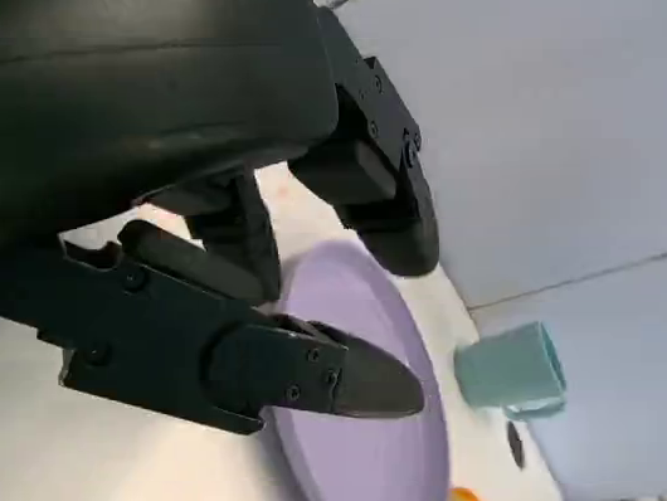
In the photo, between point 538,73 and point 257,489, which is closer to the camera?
point 257,489

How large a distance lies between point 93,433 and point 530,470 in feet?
2.084

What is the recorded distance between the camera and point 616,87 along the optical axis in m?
0.471

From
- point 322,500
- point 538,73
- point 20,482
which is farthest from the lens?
point 538,73

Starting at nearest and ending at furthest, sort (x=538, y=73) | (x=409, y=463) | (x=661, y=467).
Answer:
(x=409, y=463) < (x=538, y=73) < (x=661, y=467)

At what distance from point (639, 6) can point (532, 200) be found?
0.205 m

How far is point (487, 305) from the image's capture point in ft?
2.079

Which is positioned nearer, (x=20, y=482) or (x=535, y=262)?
(x=20, y=482)

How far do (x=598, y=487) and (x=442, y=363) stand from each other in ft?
1.368

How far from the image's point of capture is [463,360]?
0.537m

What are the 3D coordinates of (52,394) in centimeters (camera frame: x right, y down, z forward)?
(-9.9, 5.1, 17.4)

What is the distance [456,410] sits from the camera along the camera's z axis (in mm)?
504

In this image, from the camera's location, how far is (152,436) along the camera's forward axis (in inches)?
8.00

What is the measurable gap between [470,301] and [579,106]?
269 mm

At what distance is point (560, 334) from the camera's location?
0.617 metres

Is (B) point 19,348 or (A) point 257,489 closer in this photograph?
(B) point 19,348

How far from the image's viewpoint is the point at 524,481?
0.611m

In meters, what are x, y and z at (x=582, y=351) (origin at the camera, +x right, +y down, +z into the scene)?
(0.316, 0.129, 0.618)

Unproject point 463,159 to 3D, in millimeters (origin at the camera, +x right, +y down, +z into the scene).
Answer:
(145, -102, 553)

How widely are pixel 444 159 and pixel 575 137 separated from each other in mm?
136

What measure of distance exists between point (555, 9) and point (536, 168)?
0.509 feet

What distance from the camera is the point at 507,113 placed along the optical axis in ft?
1.687

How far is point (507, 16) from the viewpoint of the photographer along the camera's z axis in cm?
47.3
